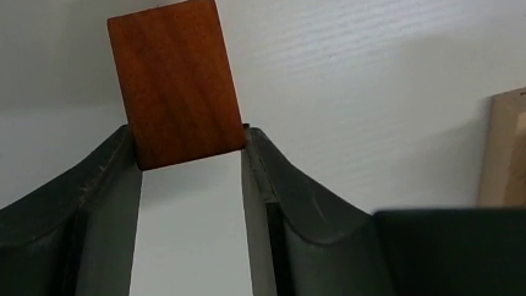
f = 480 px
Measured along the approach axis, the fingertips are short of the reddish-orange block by 0.005m.
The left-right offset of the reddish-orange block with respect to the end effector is 0.005m left.
